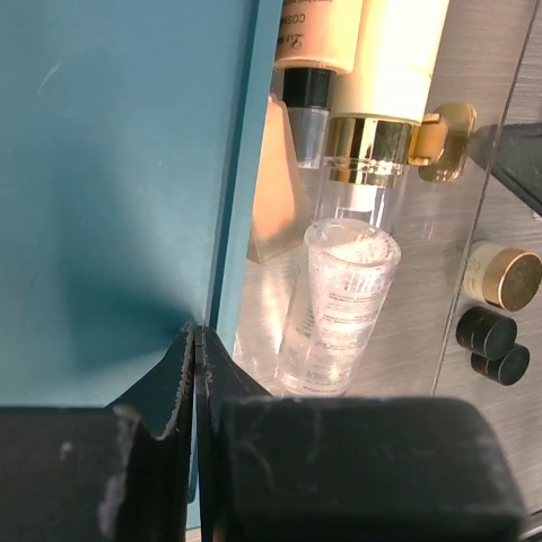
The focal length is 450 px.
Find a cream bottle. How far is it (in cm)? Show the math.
Pixel: (381, 98)
Opposite edges: (332, 97), (422, 117)
Apparent size = √((422 − 332)² + (117 − 97)²) = 92 px
Actual size ≈ 4.4 cm
Depth = focal length × actual size ÷ apparent size = 450 × 4.4 ÷ 92 = 21.5 cm
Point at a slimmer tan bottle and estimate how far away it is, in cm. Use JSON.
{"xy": [317, 28], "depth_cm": 18.2}
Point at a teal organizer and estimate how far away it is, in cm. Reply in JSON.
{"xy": [52, 155], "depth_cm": 11.9}
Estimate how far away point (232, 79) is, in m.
0.131
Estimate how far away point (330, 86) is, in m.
0.202
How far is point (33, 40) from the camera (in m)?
0.109
